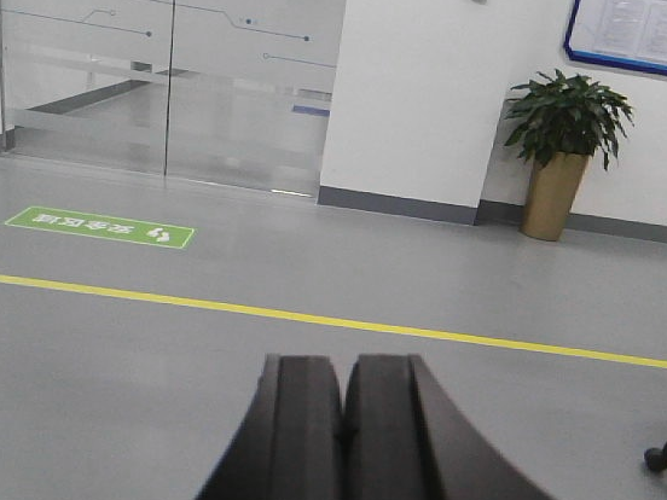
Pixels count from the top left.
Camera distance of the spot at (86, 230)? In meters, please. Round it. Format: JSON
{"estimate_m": 2.57}
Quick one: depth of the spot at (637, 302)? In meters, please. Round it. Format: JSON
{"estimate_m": 2.65}
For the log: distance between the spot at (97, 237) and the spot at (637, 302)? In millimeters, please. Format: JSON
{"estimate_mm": 2352}
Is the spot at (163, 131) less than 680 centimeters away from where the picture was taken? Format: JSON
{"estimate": true}
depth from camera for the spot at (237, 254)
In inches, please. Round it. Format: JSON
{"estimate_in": 100}
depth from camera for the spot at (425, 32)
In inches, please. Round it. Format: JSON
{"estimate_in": 124}
